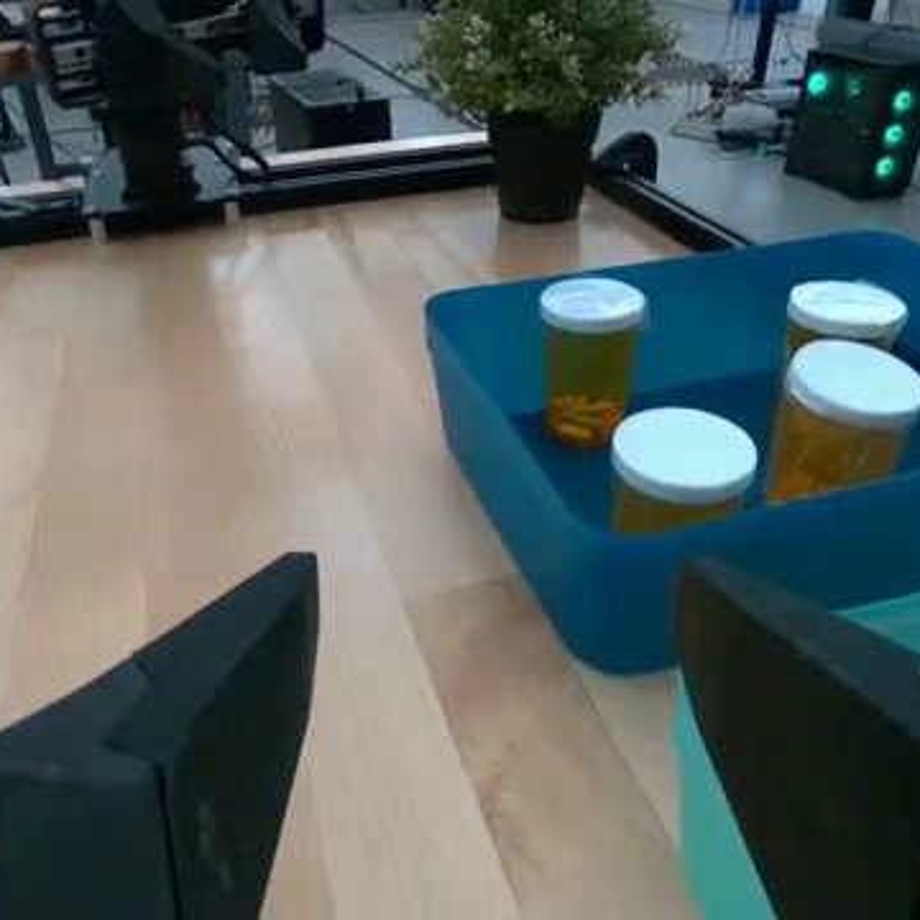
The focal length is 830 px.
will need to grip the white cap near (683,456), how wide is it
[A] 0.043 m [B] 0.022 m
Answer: [A]
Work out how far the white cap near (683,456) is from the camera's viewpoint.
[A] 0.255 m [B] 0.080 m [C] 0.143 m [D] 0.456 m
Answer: [A]
